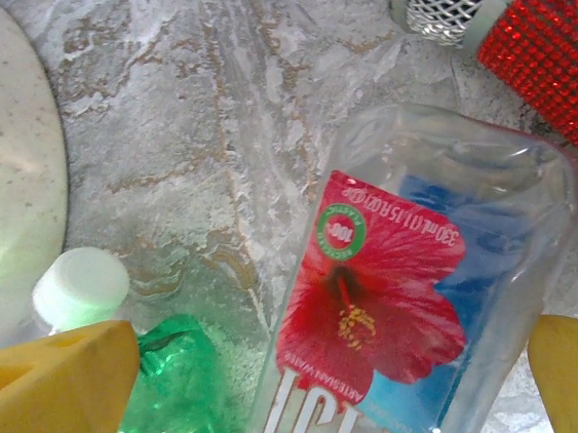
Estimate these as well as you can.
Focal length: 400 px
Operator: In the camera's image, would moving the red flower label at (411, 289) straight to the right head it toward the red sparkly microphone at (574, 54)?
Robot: Yes.
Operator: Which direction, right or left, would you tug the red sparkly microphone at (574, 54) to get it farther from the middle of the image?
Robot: Right.
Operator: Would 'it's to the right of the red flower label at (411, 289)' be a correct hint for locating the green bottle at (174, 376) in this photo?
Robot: No.
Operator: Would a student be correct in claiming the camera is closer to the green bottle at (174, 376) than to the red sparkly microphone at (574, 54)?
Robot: No.
